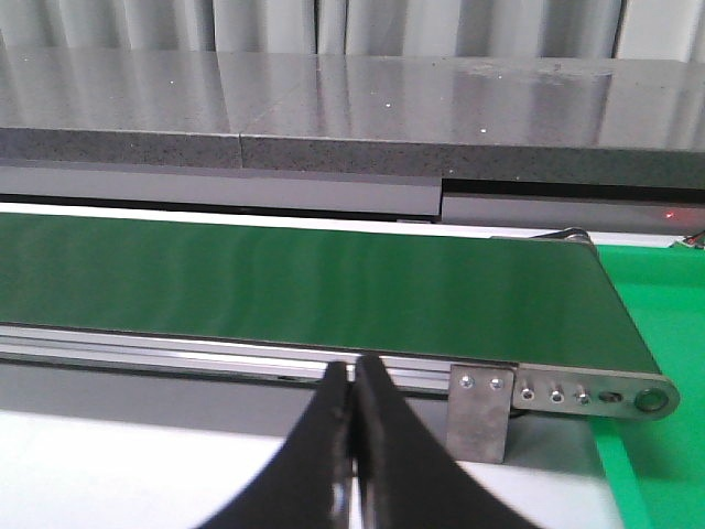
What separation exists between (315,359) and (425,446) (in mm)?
230

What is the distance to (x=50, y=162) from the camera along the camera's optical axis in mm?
653

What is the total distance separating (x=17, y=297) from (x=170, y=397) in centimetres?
11.8

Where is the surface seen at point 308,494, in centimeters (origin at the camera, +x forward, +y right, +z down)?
(6.8, -0.6, 3.0)

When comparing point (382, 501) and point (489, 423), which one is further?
point (489, 423)

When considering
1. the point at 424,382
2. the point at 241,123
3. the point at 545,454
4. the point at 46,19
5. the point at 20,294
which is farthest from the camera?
the point at 46,19

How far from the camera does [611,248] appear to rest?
48.4 centimetres

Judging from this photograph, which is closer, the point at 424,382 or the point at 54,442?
the point at 424,382

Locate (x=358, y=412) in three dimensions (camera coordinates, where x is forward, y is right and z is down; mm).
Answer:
(91, 0, 27)

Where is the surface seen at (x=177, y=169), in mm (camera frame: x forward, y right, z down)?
(630, -208, -97)

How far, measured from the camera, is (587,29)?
1.02 m

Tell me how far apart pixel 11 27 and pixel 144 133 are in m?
0.89

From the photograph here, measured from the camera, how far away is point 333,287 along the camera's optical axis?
359 millimetres

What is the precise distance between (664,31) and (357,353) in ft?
3.29

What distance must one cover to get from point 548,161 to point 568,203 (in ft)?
0.20

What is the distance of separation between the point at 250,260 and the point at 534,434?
0.730 ft

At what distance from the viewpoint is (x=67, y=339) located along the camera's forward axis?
326mm

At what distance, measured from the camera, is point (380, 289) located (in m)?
0.36

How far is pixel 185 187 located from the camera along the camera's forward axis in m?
0.64

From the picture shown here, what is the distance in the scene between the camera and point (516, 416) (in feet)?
1.09

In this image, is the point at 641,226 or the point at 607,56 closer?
the point at 641,226

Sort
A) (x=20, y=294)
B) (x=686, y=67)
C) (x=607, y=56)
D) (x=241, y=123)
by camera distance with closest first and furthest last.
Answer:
(x=20, y=294) < (x=241, y=123) < (x=686, y=67) < (x=607, y=56)

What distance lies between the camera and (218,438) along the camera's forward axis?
0.34 meters
